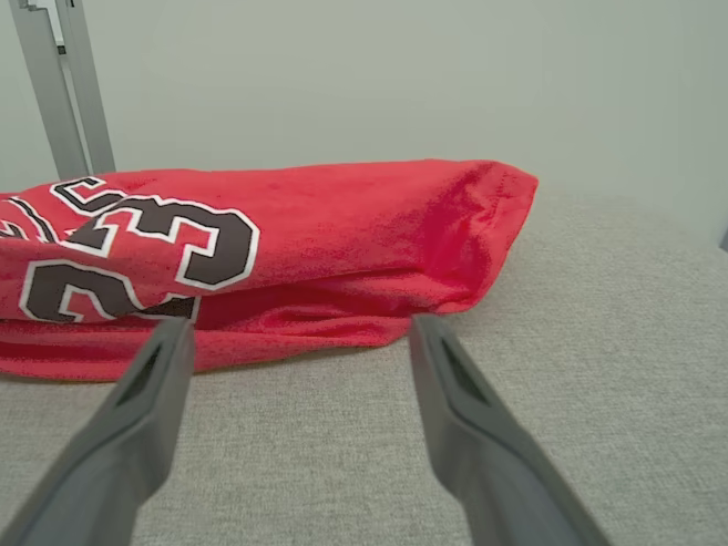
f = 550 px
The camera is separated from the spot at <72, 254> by 0.202 m.
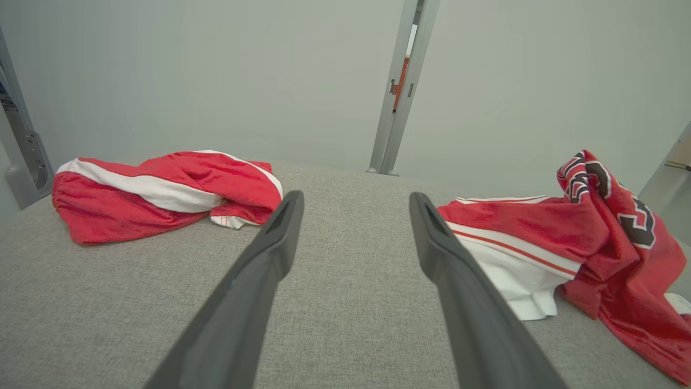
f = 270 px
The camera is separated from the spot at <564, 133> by 0.781 m.
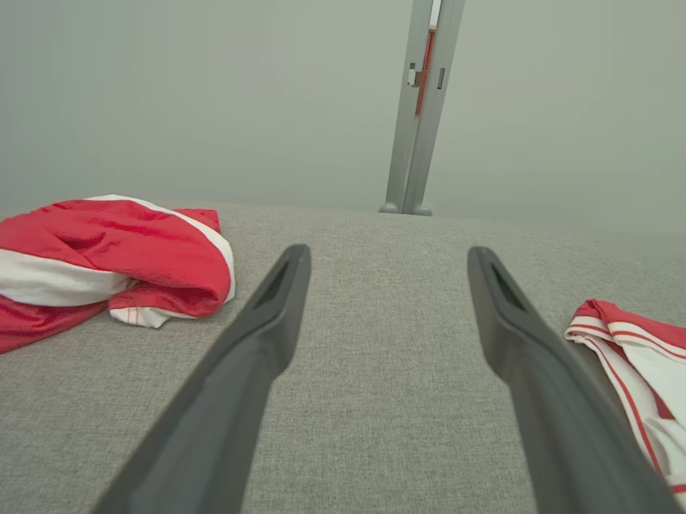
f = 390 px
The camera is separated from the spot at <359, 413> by 0.221 m.
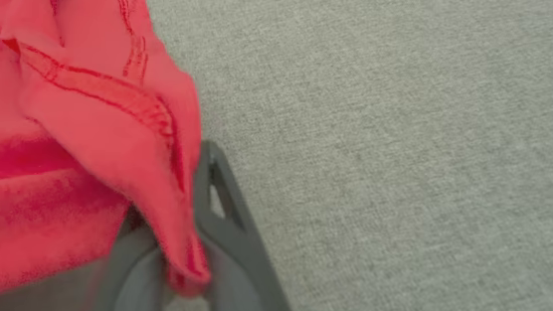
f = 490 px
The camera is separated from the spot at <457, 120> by 0.197 m.
